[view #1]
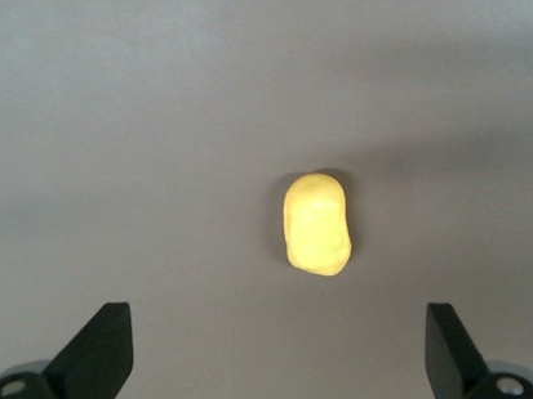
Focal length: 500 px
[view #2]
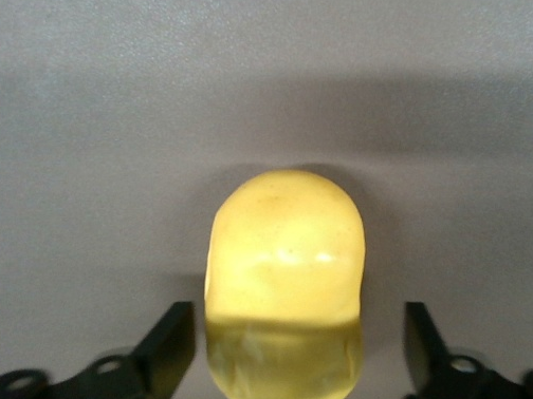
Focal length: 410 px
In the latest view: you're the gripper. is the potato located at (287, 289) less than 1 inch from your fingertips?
no
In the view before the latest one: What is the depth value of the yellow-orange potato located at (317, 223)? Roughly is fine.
16 inches
